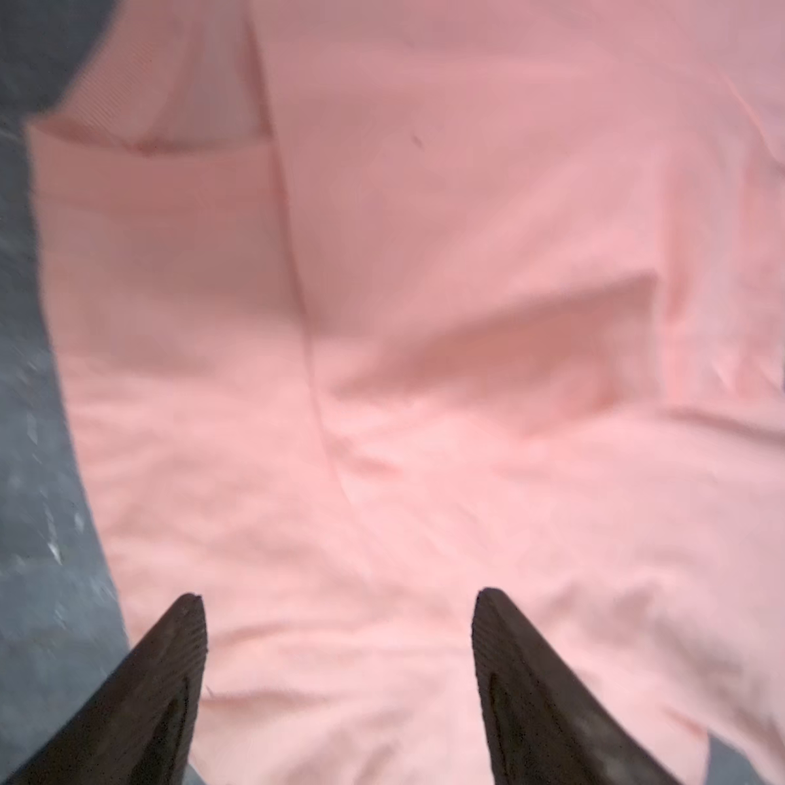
The approach depth from the fingertips to the peach fabric at (430,265) is about 3.6 inches.
Measured left/right from the fingertips, the peach fabric at (430,265) sits 1.3 inches right.
Viewed through the wrist-mounted camera, the peach fabric at (430,265) is displaced vertically from the gripper's boresight by 2.0 inches up.
